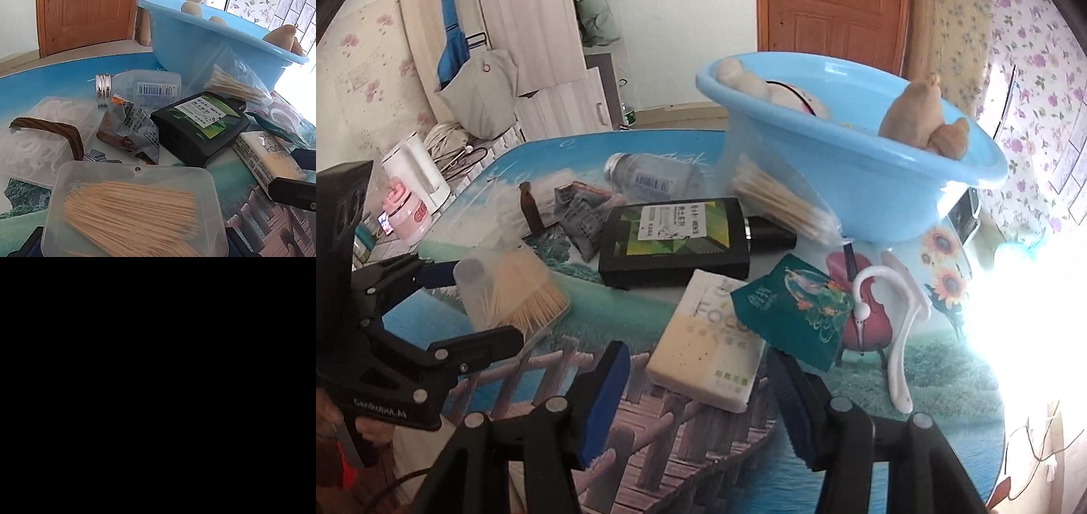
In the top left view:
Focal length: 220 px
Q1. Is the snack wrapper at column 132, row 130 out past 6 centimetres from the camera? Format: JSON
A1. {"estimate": true}

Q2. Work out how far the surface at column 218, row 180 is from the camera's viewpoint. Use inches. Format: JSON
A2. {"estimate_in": 6.5}

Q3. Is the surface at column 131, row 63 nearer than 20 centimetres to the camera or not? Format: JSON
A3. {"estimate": false}

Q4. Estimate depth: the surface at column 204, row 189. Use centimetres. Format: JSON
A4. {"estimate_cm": 10.7}

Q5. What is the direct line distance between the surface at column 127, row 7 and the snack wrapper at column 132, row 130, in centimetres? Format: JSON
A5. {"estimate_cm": 191.1}

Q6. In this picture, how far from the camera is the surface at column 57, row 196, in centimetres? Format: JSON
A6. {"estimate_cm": 9.6}

